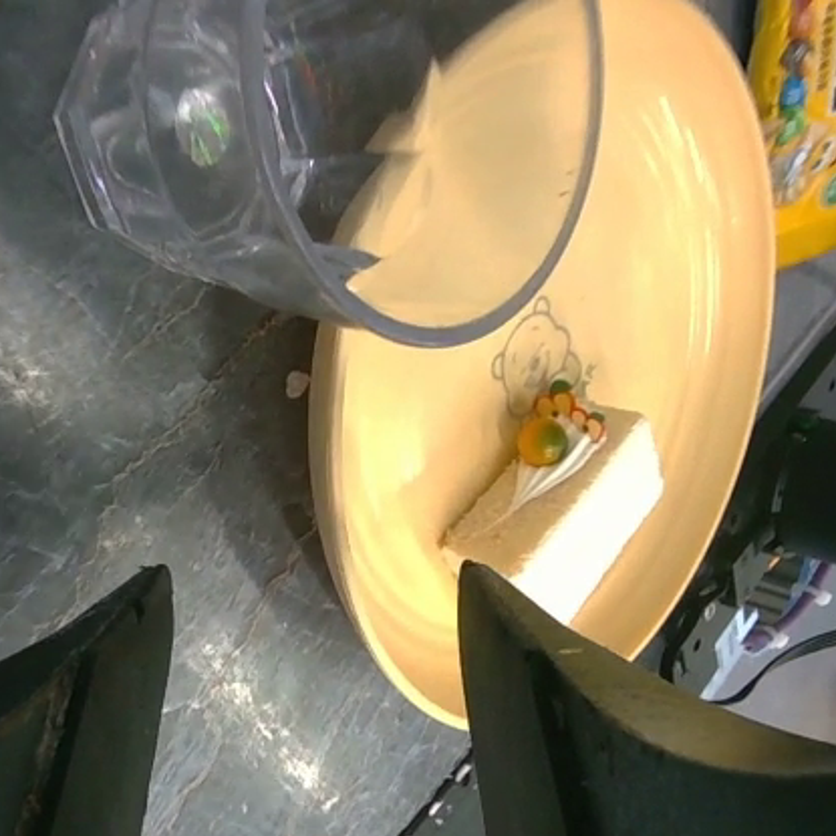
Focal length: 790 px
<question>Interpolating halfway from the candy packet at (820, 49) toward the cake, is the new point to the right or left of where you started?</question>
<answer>Left.</answer>
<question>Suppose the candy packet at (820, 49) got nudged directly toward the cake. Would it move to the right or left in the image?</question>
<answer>Left.</answer>
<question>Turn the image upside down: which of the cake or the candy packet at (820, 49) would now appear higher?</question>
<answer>The cake.</answer>
